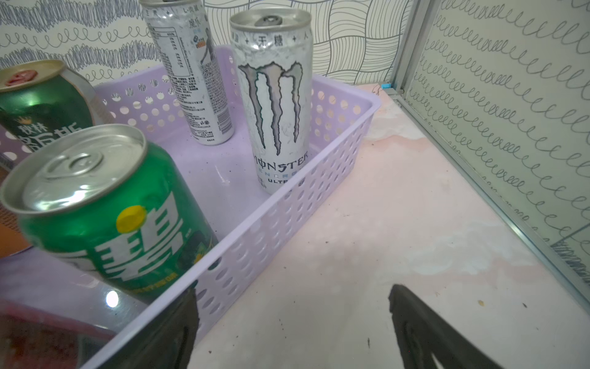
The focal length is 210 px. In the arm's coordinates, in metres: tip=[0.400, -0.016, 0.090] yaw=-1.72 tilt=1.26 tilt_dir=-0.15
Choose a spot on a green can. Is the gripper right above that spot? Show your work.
Green can: pixel (99, 197)
Spot straight below the gripper: (294, 336)
Offset right in the picture ≈ -0.080 m
Offset up in the picture ≈ 0.023 m
Picture right, in the arm's axes = (cos(yaw), sin(yaw)) = (cos(-1.72), sin(-1.72)) = (-0.149, -0.989)
Picture up, in the arm's axes = (-sin(yaw), cos(yaw)) = (0.989, -0.149)
Move = offset right × picture right + offset up × picture up = -0.080 × (-0.149, -0.989) + 0.023 × (0.989, -0.149) = (0.035, 0.076) m
New position = tip + move = (0.400, -0.016) + (0.035, 0.076) = (0.435, 0.060) m
Distance to move = √(0.035² + 0.076²) = 0.084 m
Lined up (within 0.02 m)? 0.084 ≥ 0.02, so no
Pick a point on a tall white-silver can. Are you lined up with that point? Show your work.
Tall white-silver can: pixel (271, 32)
Spot straight below the gripper: (294, 336)
Offset right in the picture ≈ -0.012 m
Offset up in the picture ≈ 0.109 m
Picture right, in the arm's axes = (cos(yaw), sin(yaw)) = (cos(-1.72), sin(-1.72)) = (-0.149, -0.989)
Picture up, in the arm's axes = (-sin(yaw), cos(yaw)) = (0.989, -0.149)
Move = offset right × picture right + offset up × picture up = -0.012 × (-0.149, -0.989) + 0.109 × (0.989, -0.149) = (0.110, -0.004) m
New position = tip + move = (0.400, -0.016) + (0.110, -0.004) = (0.510, -0.020) m
Distance to move = √(0.110² + (-0.004)²) = 0.110 m
Lined up (within 0.02 m)? 0.110 ≥ 0.02, so no
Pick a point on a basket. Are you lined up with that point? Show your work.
Basket: pixel (255, 219)
Spot straight below the gripper: (294, 336)
Offset right in the picture ≈ -0.021 m
Offset up in the picture ≈ 0.035 m
Picture right, in the arm's axes = (cos(yaw), sin(yaw)) = (cos(-1.72), sin(-1.72)) = (-0.149, -0.989)
Picture up, in the arm's axes = (-sin(yaw), cos(yaw)) = (0.989, -0.149)
Move = offset right × picture right + offset up × picture up = -0.021 × (-0.149, -0.989) + 0.035 × (0.989, -0.149) = (0.038, 0.016) m
New position = tip + move = (0.400, -0.016) + (0.038, 0.016) = (0.438, 0.000) m
Distance to move = √(0.038² + 0.016²) = 0.041 m
Lined up (within 0.02 m)? 0.041 ≥ 0.02, so no
